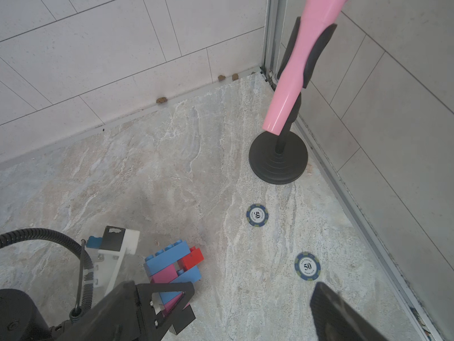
(1) Would the pink microphone located at (290, 82) survive a crop that discards everything to the left of the gripper?
Solution: yes
(2) If the pink microphone located at (290, 82) slid straight away from the gripper, which way would it move across this image, right or left?
Solution: right
